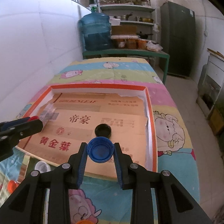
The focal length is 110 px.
Judging from the image, how far is the cartoon-print cloth at (168, 137) from pixel (15, 93)?
a) 256 mm b) 470 mm
Answer: b
depth of the blue bottle cap at (100, 150)
a) 218 mm b) 119 mm
Answer: b
is the cartoon-print cloth at (168, 137) further away than 140 mm from cam
a) Yes b) No
Answer: a
Can you tell how far pixel (130, 172) is from the camera?
a) 73 mm b) 151 mm
Answer: a
What's the depth of pixel (127, 51) in this frame?
a) 826 mm b) 586 mm
Answer: a
